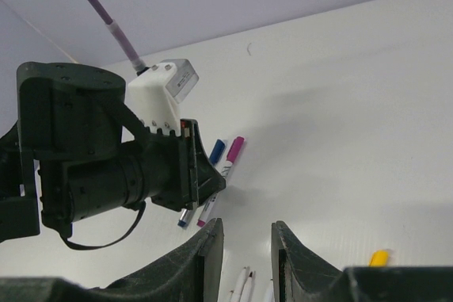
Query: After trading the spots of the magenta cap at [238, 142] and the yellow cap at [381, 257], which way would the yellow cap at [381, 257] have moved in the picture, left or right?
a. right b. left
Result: b. left
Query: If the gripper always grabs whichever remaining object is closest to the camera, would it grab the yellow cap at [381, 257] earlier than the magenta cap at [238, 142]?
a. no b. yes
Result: b. yes
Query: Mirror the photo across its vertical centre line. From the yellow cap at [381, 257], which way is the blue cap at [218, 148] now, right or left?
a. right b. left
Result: a. right
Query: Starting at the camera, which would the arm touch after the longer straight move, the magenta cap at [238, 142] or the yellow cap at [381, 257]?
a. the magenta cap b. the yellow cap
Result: a. the magenta cap
